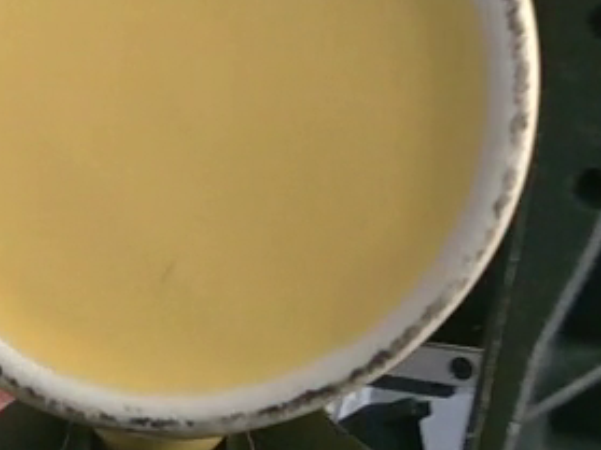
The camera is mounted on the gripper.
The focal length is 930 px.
Relative to the camera, point (117,265) sits at a depth of eight centimetres.
Relative to the camera, point (543,205) sits at a depth of eighteen centimetres.
Relative to the camera, point (554,244) sits at a depth of eighteen centimetres.
Relative to the camera, point (214,138) sits at a depth of eight centimetres.
Relative to the camera, point (546,382) sits at a depth of nineteen centimetres.
Relative to the camera, point (156,336) sits at a depth of eight centimetres.
The estimated distance from point (543,205) to point (117,265) is twelve centimetres.
As far as I can tell, point (406,184) is eight centimetres from the camera.
